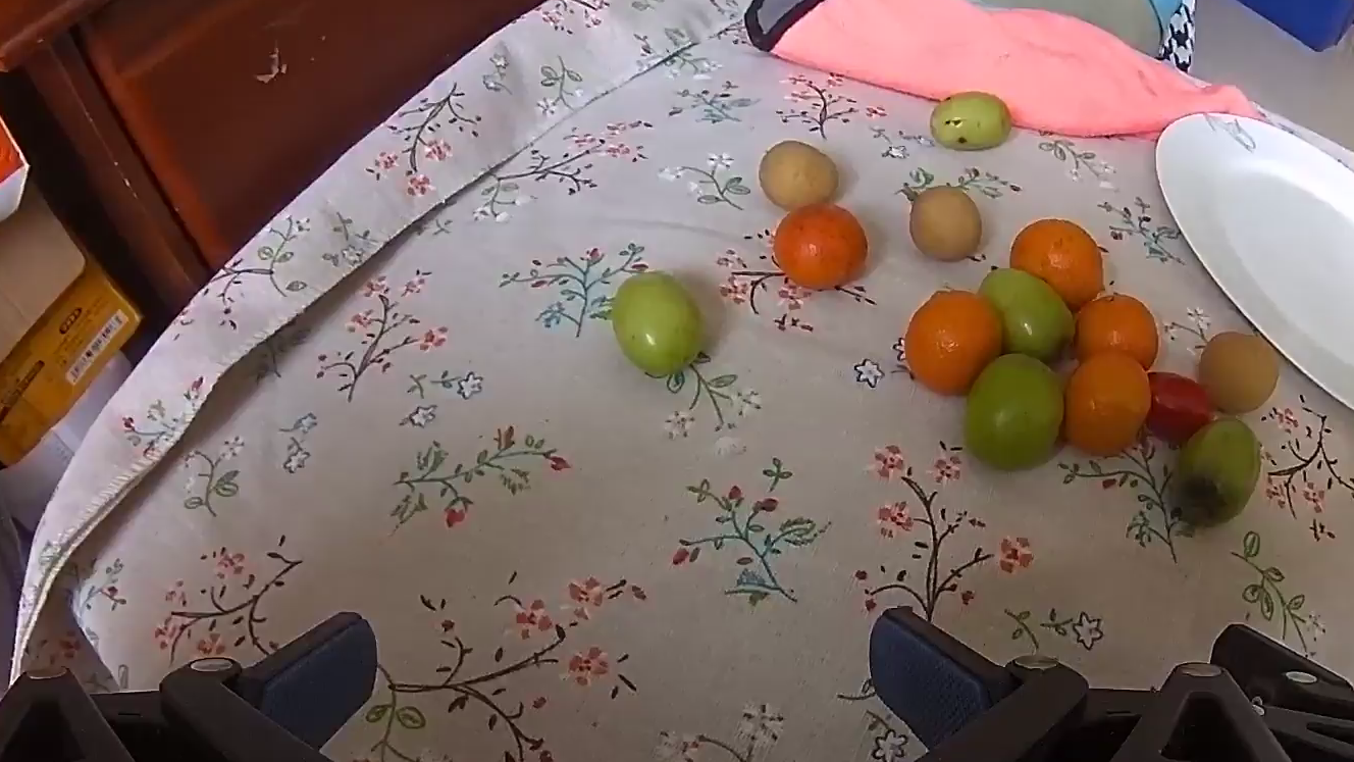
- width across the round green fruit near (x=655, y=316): 27mm
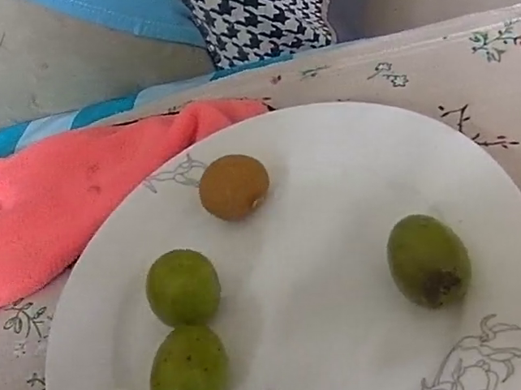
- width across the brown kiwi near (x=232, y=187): 29mm
